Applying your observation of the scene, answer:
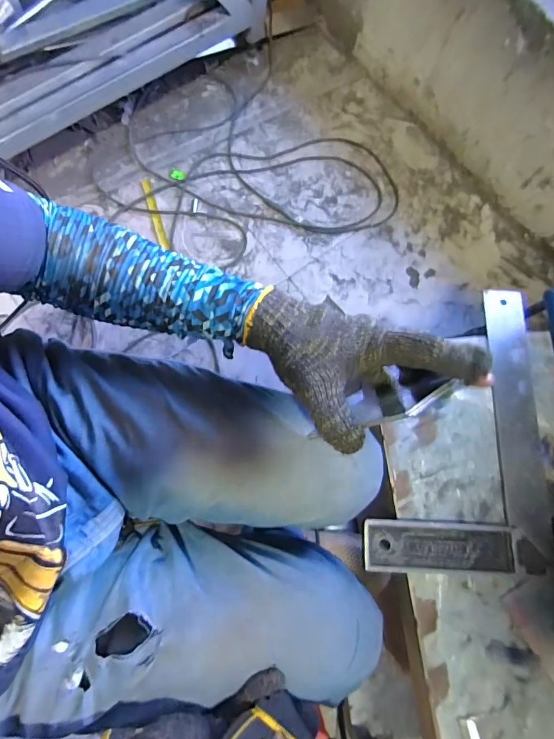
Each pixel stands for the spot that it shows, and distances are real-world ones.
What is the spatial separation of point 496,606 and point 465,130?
109.3cm

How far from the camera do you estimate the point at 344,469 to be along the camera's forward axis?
35.7cm

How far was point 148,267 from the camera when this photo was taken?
1.075ft

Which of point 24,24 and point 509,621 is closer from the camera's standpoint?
point 509,621

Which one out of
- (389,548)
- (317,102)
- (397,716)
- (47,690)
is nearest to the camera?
(47,690)

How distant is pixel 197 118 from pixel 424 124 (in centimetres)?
62.4

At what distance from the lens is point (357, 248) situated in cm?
107.4

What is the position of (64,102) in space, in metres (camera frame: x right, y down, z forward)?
(-0.504, -0.631, 0.905)

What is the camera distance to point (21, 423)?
32.3 cm

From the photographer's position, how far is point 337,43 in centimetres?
118.8

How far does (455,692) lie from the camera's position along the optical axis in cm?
39.2

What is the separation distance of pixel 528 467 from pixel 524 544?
2.90 inches

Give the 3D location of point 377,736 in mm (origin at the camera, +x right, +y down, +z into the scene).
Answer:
(165, 619, 719)

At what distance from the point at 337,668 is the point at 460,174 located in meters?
1.20

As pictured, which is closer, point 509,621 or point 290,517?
point 290,517

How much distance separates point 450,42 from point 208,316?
1056 mm

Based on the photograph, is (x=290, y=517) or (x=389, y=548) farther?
(x=389, y=548)

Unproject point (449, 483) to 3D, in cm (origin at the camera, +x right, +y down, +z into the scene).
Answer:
(17.3, 11.6, 43.7)

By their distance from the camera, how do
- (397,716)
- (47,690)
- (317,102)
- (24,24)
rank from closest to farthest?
1. (47,690)
2. (397,716)
3. (24,24)
4. (317,102)

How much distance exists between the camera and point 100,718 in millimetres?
308

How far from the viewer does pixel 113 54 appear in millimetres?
916

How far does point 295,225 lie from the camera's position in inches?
42.23

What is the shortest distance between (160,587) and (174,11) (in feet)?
4.04
